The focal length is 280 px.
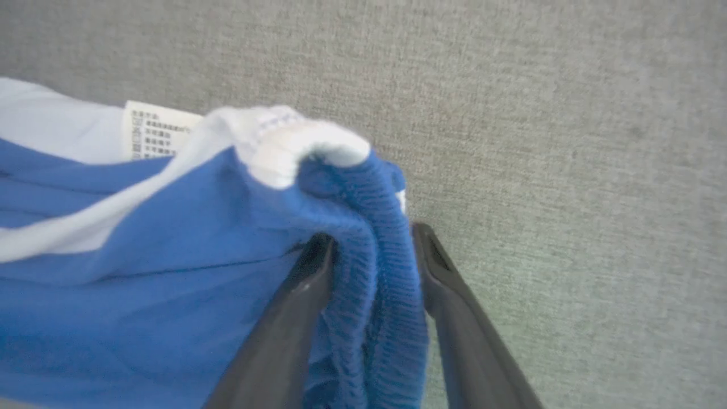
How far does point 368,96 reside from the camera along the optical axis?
0.305 ft

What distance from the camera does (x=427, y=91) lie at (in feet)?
0.299

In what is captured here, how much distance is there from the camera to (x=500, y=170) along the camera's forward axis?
0.296ft

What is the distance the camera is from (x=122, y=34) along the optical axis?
10.0cm

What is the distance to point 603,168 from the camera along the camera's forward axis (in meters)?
0.087

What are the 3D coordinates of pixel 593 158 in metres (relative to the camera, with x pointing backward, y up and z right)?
(-0.088, 0.014, 0.073)

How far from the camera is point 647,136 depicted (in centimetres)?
8.6

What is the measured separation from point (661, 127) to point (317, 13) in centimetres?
11.8

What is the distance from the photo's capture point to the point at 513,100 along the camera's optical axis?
89 millimetres

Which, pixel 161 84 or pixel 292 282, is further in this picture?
pixel 161 84

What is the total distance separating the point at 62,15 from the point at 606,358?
237 mm

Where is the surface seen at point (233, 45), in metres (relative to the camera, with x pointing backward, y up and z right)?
(-0.096, 0.055, -0.045)

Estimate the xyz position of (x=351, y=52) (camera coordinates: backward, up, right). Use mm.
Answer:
(-93, 50, -4)

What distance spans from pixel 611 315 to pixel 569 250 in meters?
0.027

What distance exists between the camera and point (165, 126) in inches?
3.87

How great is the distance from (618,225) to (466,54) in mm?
74

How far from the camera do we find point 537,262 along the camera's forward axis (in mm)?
91

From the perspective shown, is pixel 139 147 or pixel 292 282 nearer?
pixel 292 282

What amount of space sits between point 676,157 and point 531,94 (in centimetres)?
5.1

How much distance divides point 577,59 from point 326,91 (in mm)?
81
